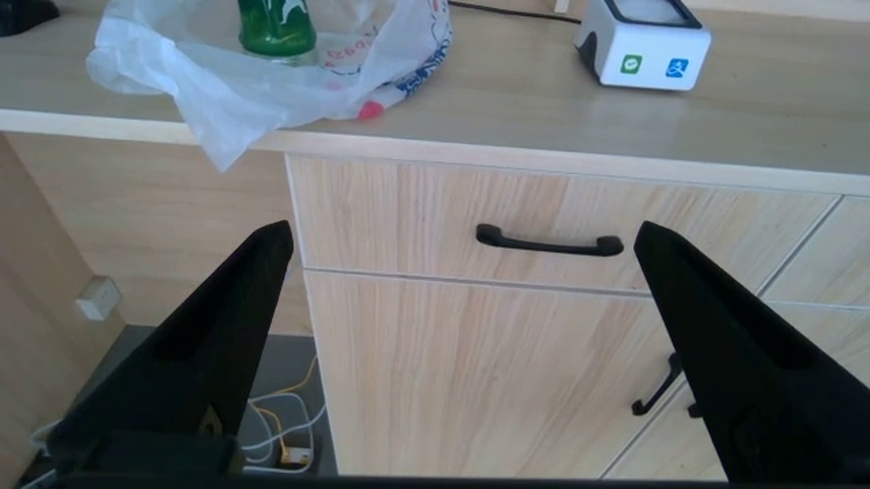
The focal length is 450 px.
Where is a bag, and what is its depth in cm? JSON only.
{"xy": [167, 52], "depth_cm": 26.3}
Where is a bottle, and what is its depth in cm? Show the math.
Location: (279, 34)
Edges: (241, 28), (313, 28)
Apparent size = 313 − 241 = 72 px
Physical size ≈ 6.0 cm
Depth = focal length × physical size ÷ apparent size = 450 × 6.0 ÷ 72 = 37.5 cm
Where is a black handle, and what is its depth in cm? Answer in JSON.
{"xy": [608, 246], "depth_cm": 38.6}
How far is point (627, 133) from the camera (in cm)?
36.6
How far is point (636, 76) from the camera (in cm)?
42.7
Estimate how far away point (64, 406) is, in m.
1.083
